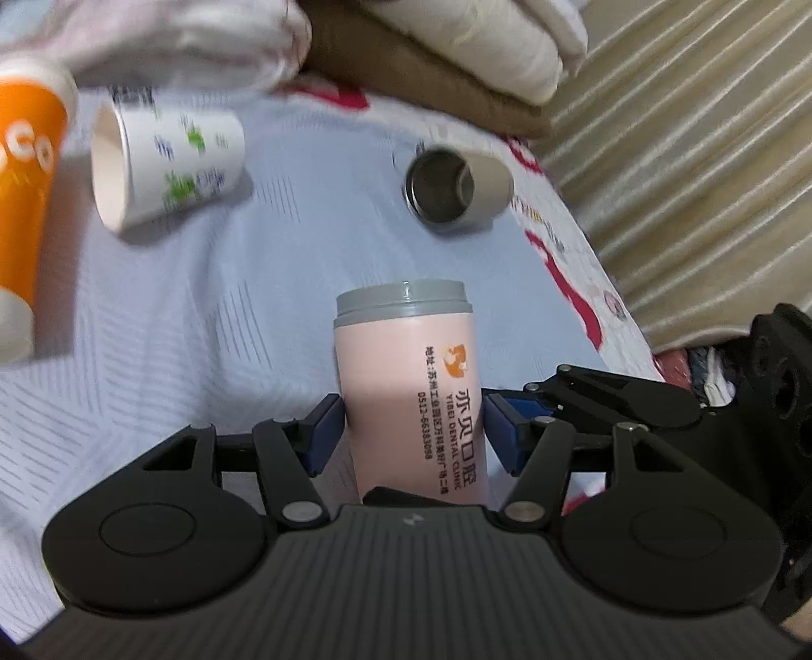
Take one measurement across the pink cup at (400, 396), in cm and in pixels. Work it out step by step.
Actual size ≈ 5.3 cm
Opposite edges: (345, 403), (480, 388)
Size in the image = √((480 − 345)² + (403 − 388)²) = 136 px
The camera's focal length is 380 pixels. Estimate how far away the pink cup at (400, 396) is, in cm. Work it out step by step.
Distance = focal length × actual size ÷ size in the image = 380 × 5.3 ÷ 136 = 14.8 cm
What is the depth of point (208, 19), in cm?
18.6
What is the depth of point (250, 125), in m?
0.26
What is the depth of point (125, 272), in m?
0.15
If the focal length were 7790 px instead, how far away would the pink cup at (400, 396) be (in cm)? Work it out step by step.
Distance = focal length × actual size ÷ size in the image = 7790 × 5.3 ÷ 136 = 303.6 cm
